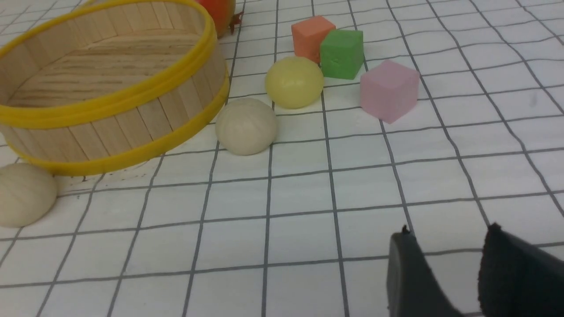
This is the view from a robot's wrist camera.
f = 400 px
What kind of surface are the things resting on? They are resting on a white surface marked with a grid of dark lines.
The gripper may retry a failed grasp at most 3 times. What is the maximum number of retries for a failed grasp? A failed grasp may be retried at most 3 times.
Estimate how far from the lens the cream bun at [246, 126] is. 0.324 m
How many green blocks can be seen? There is one green block.
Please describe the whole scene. A wooden container with a yellow rim stands at the left of a white gridded surface, with pale rounded objects near it. Red, green and pink blocks sit towards the back, beside a yellow rounded object. Dark gripper fingers show at the lower right.
